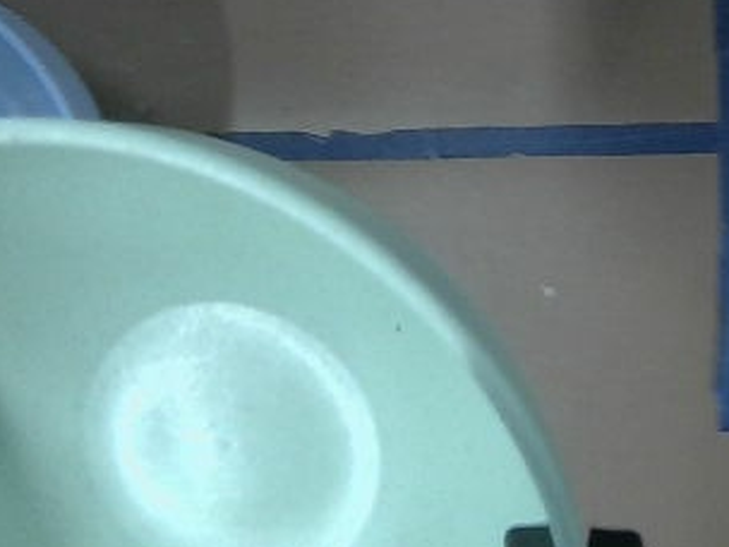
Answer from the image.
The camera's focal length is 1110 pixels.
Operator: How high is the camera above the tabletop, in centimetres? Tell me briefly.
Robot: It's 35.1 centimeters up.
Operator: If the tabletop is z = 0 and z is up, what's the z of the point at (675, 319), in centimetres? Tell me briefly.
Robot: Its height is 0.0 centimeters.
